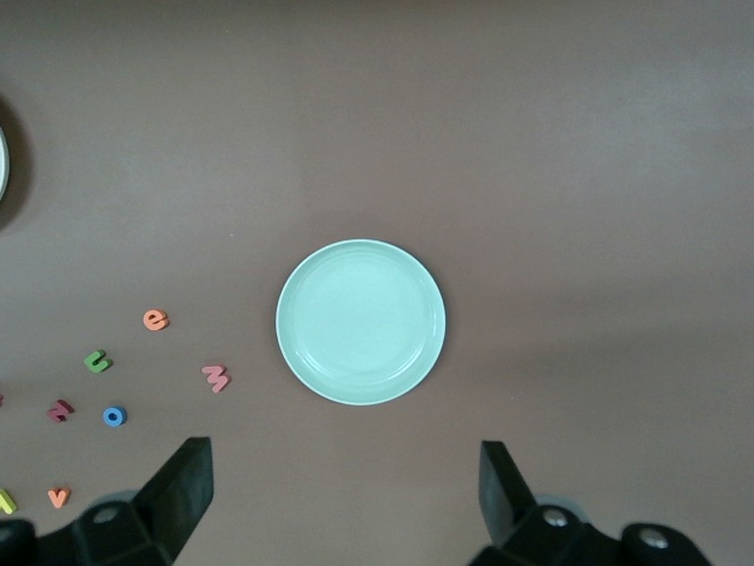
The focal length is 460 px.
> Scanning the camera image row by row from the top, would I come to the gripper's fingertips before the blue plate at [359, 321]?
No.
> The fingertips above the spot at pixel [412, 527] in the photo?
Yes.
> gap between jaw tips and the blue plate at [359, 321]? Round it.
39 centimeters.
